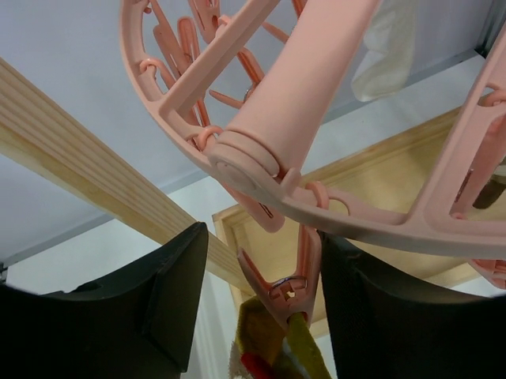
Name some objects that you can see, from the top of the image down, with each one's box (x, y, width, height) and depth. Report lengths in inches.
- wooden beam: [0, 58, 251, 233], 6.3 in
- wooden tray: [213, 109, 265, 227], 20.7 in
- wooden beam: [425, 263, 55, 24], 15.3 in

